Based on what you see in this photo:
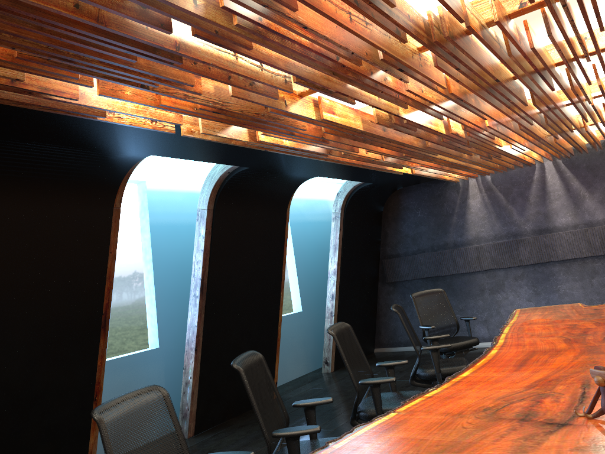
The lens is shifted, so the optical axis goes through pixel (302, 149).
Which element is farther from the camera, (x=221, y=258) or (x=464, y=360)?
(x=221, y=258)

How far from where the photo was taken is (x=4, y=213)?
4437 mm

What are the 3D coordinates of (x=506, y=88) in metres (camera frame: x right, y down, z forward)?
(1.67, -0.50, 4.24)

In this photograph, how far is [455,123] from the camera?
225 inches

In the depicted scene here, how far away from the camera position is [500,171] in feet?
29.7

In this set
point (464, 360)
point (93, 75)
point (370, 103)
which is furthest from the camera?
point (464, 360)

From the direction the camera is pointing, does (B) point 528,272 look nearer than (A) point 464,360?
No

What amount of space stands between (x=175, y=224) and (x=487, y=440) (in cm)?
579

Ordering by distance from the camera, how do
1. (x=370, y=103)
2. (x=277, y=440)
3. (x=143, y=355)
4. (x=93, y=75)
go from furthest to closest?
(x=143, y=355)
(x=370, y=103)
(x=277, y=440)
(x=93, y=75)

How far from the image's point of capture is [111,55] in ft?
8.69

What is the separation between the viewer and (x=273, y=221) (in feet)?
24.7

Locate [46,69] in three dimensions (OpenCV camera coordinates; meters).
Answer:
(-1.33, -0.42, 2.70)

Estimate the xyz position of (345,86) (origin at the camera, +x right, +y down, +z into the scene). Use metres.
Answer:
(0.32, -0.46, 3.81)

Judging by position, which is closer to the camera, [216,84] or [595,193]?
[216,84]

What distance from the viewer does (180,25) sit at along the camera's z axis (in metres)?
2.80

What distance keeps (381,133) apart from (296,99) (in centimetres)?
139

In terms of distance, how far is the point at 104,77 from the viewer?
114 inches

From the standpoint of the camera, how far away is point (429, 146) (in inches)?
240

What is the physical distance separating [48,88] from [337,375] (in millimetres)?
7206

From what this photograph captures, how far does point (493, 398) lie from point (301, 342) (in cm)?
655

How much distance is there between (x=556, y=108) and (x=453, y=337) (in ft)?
11.1

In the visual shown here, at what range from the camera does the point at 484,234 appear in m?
9.33

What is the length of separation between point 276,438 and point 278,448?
0.87ft
